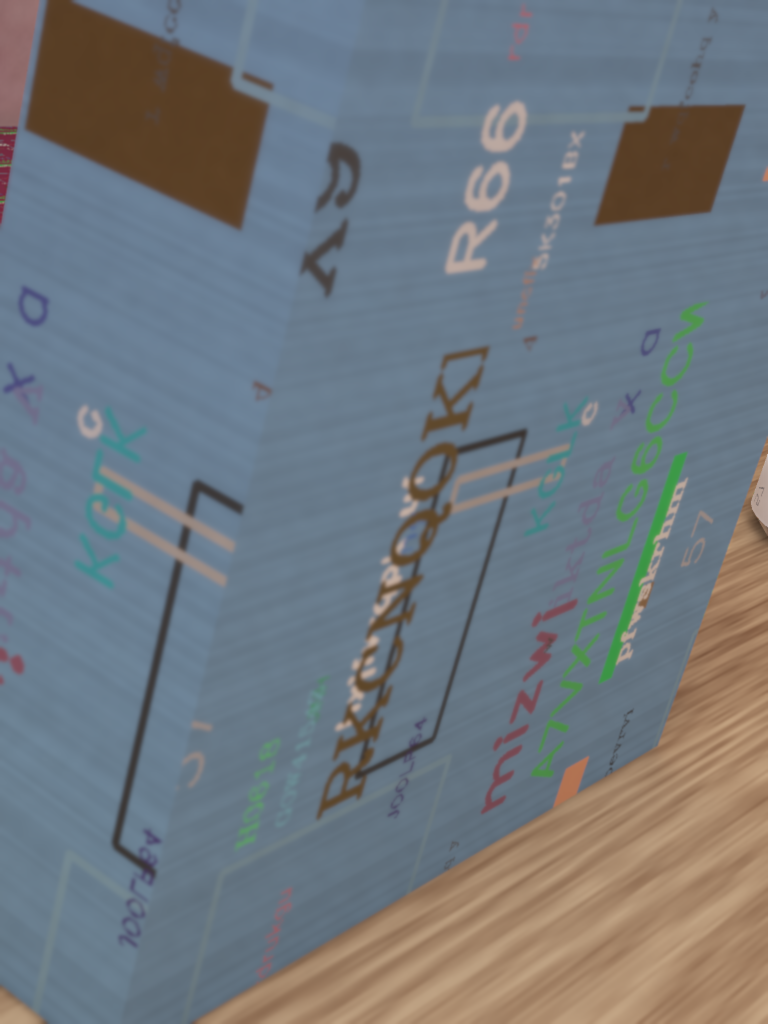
Depth of the spot at pixel <213, 975> from the viewer?
316 millimeters, roughly.
Say how far the spot at pixel <129, 977> is from the spot at pixel <204, 719>.
48 millimeters
Could you estimate how far the spot at pixel <129, 977> is from the camera?
Looks like 294 millimeters.
For this photo, is the spot at pixel <270, 129> or the spot at pixel <658, 71> closer to the camera?
The spot at pixel <270, 129> sits closer.
Which is at a greater distance from the camera, the spot at pixel <695, 527> or the spot at pixel <477, 441>?
It's the spot at pixel <695, 527>.
What's the straight distance from the spot at pixel <695, 527> over to the spot at pixel <658, 71>?
~130 millimeters
